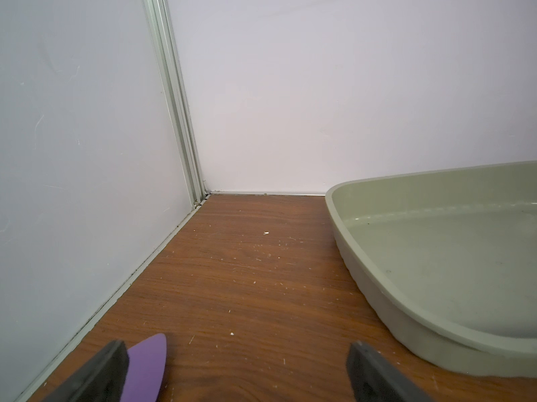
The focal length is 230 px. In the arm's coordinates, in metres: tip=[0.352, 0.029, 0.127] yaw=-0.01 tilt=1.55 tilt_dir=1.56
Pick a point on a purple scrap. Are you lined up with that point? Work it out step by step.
Purple scrap: pixel (146, 369)
Spot straight below the gripper: below the picture
Error right in the picture ≈ -0.091 m
Error up in the picture ≈ 0.054 m
Picture right, in the arm's axes = (cos(yaw), sin(yaw)) = (cos(-0.01), sin(-0.01)) = (1.000, -0.010)
Picture up, in the arm's axes = (-sin(yaw), cos(yaw)) = (0.010, 1.000)
Move = error right × picture right + error up × picture up = -0.091 × (1.000, -0.010) + 0.054 × (0.010, 1.000) = (-0.090, 0.055) m
Target = tip + move = (0.352, 0.029) + (-0.090, 0.055) = (0.262, 0.084) m
Distance to move = √((-0.090)² + 0.055²) = 0.105 m
Lined up (within 0.02 m)? 0.105 ≥ 0.02, so no
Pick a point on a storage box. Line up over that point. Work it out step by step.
Storage box: pixel (437, 271)
Spot straight below the gripper: below the picture
Error right in the picture ≈ 0.222 m
Error up in the picture ≈ 0.138 m
Picture right, in the arm's axes = (cos(yaw), sin(yaw)) = (cos(-0.01), sin(-0.01)) = (1.000, -0.010)
Picture up, in the arm's axes = (-sin(yaw), cos(yaw)) = (0.010, 1.000)
Move = error right × picture right + error up × picture up = 0.222 × (1.000, -0.010) + 0.138 × (0.010, 1.000) = (0.223, 0.136) m
Target = tip + move = (0.352, 0.029) + (0.223, 0.136) = (0.575, 0.165) m
Distance to move = √(0.223² + 0.136²) = 0.261 m
Lined up before the move (within 0.02 m)? 0.261 ≥ 0.02, so no
